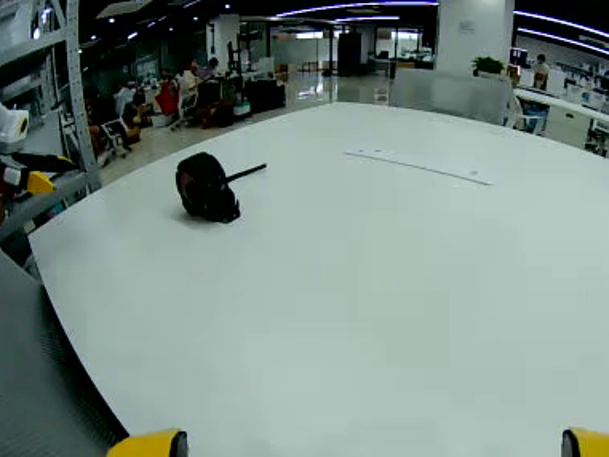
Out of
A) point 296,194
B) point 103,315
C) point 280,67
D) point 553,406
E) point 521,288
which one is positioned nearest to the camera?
point 553,406

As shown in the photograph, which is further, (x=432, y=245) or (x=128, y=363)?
(x=432, y=245)

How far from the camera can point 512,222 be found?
0.400m

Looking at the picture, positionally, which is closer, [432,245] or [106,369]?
[106,369]

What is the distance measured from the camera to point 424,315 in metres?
0.272

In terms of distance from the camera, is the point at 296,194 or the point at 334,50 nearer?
the point at 296,194

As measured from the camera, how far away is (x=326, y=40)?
19.803 feet

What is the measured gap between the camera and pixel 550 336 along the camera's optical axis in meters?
0.226

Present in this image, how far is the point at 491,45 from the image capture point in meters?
4.506

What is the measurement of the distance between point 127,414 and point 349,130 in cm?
82.1

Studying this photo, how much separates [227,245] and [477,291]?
28.6 cm

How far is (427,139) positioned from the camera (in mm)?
772

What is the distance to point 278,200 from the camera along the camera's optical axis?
0.504m

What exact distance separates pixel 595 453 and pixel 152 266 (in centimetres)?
42.6

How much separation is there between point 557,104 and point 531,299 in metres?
3.075

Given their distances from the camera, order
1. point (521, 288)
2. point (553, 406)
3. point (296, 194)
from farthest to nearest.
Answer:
1. point (296, 194)
2. point (521, 288)
3. point (553, 406)

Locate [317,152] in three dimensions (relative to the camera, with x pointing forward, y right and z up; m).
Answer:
(0.704, 0.023, 0.160)

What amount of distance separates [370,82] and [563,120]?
4070 mm

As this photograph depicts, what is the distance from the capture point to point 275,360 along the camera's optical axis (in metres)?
0.247

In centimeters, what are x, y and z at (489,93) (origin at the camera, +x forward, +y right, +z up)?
(100.3, 62.0, 50.7)

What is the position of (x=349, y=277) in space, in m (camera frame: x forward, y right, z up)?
(0.329, 0.044, -0.048)

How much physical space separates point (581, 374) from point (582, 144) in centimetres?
314.5

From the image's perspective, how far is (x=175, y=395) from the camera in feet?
0.734
